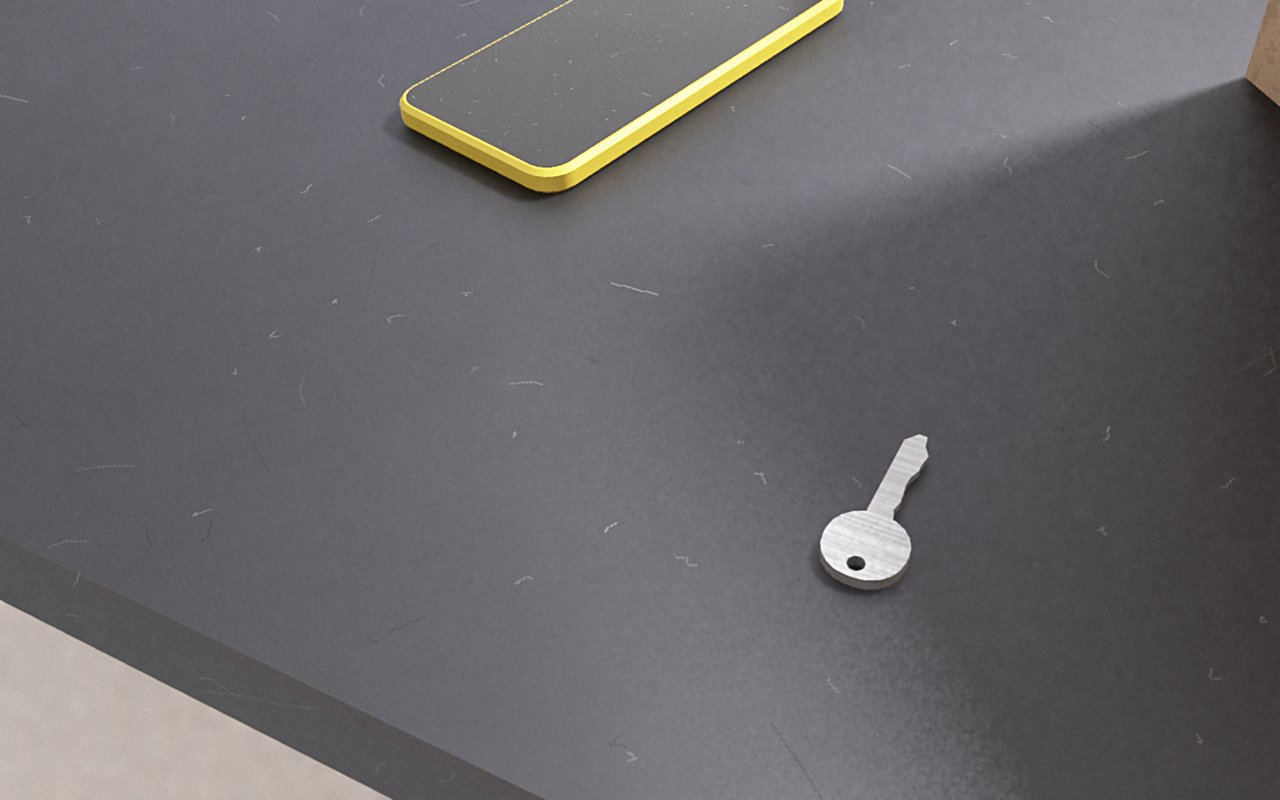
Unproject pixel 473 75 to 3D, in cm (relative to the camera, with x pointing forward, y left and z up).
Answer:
(40.6, 5.2, 10.1)

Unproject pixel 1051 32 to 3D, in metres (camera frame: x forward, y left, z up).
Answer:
(0.426, -0.134, 0.120)

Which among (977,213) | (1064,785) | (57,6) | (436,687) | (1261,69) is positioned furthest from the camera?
(57,6)

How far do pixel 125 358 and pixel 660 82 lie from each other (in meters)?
0.175

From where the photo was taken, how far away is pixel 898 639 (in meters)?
0.257

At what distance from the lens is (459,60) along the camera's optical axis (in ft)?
1.408

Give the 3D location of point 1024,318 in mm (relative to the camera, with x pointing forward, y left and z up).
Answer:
(325, -96, 20)

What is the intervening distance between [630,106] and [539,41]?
51 mm

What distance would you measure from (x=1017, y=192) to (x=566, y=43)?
0.150 metres

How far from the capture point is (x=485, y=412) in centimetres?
30.9

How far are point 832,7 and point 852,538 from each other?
0.747 ft

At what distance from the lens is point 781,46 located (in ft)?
1.382

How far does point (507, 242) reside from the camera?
0.356 metres

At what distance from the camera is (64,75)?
43.3 centimetres

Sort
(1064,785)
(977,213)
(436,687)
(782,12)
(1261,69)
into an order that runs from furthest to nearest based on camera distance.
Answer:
1. (782,12)
2. (1261,69)
3. (977,213)
4. (436,687)
5. (1064,785)

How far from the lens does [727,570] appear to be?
0.891 ft

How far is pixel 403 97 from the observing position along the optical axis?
0.399 metres

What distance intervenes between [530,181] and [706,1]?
0.109m

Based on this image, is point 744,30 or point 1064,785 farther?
point 744,30

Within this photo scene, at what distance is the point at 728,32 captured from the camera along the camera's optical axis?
418 mm

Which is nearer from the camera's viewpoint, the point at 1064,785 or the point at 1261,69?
the point at 1064,785

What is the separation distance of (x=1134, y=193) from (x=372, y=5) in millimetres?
264

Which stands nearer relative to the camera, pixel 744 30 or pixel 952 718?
pixel 952 718
